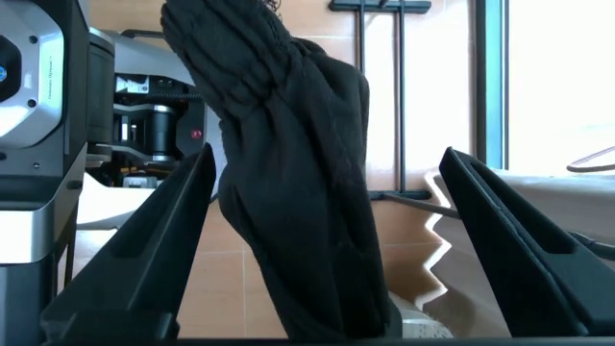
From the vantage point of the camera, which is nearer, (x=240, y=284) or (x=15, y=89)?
(x=15, y=89)

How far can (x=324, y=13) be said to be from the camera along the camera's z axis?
44.77 inches

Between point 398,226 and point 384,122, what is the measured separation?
0.398 metres

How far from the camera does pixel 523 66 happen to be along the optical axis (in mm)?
1185

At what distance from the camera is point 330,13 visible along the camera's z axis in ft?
3.738

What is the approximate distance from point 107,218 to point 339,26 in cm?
100.6

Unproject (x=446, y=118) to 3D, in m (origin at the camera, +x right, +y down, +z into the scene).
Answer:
(0.545, -0.199, 1.182)

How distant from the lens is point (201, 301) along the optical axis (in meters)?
1.160

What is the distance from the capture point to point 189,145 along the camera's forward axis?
915 mm

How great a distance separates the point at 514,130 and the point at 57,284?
1.434 meters

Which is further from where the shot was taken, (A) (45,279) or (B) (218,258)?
(B) (218,258)

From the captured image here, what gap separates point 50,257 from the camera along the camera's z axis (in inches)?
11.69

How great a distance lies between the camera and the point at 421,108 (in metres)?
1.173

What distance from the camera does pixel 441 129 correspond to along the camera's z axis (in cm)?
118.0

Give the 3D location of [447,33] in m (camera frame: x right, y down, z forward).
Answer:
(0.547, -0.525, 1.173)

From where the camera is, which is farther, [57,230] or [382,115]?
[382,115]

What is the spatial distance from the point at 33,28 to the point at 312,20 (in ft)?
3.224

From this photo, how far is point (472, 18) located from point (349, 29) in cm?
48.7

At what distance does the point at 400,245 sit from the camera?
1.181 metres

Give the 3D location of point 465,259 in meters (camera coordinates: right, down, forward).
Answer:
(0.591, 0.329, 1.122)

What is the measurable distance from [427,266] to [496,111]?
0.667 metres
